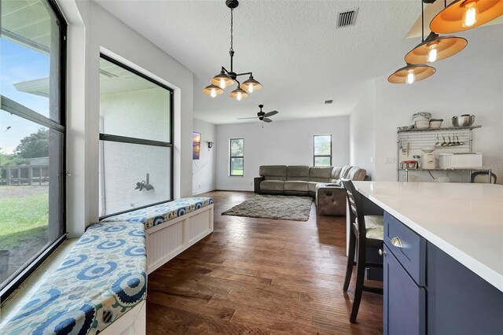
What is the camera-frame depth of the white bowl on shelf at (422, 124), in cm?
335.5
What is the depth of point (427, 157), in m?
3.33
